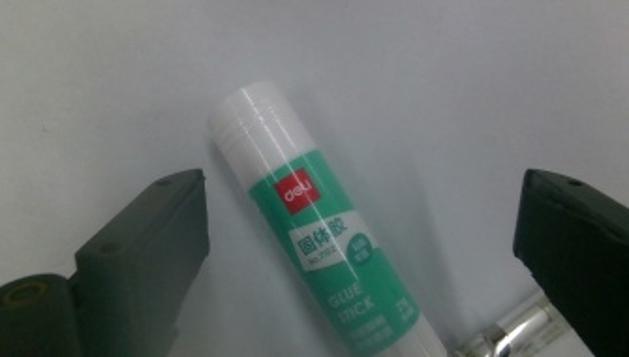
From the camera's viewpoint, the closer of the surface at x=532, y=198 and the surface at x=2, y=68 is the surface at x=532, y=198.
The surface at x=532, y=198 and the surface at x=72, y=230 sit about 0.134m from each other.
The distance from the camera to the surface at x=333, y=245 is 0.112m.
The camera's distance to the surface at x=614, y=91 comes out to 0.151m.
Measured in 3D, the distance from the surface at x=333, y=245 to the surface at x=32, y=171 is 0.102m.
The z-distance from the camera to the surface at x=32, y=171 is 0.134m.
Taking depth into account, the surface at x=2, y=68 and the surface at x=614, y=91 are 0.221m apart.
